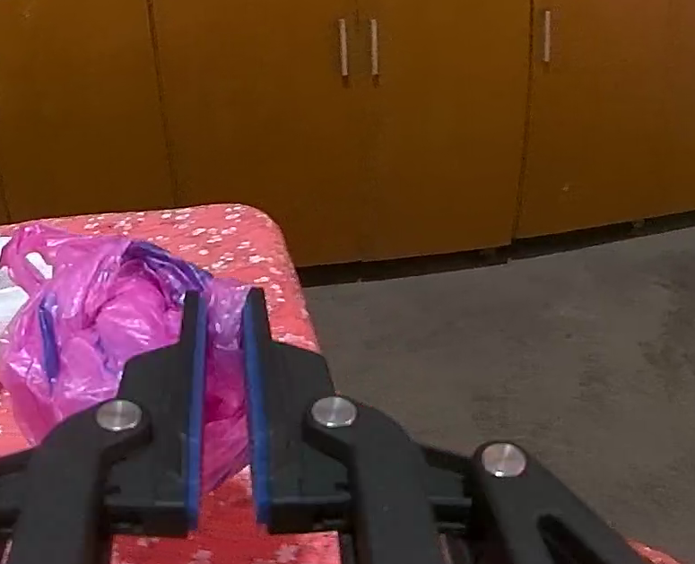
Query: Which sits closer to the camera, the point at [161, 274] or the point at [149, 549], in this frame?
Result: point at [161, 274]
Query: What depth does the camera see the point at [351, 303] at (inches)? Just the number.
Result: 48.7
Query: Determine whether the point at [190, 109] is positioned farther from the camera than the point at [374, 195]. True or false?
Result: False
Query: Estimate how far from the lens the point at [226, 147] is. (in inches) Just the number.
Result: 40.7
Query: depth from camera for the point at [392, 58]
(in inches) Just the number.
Result: 39.2
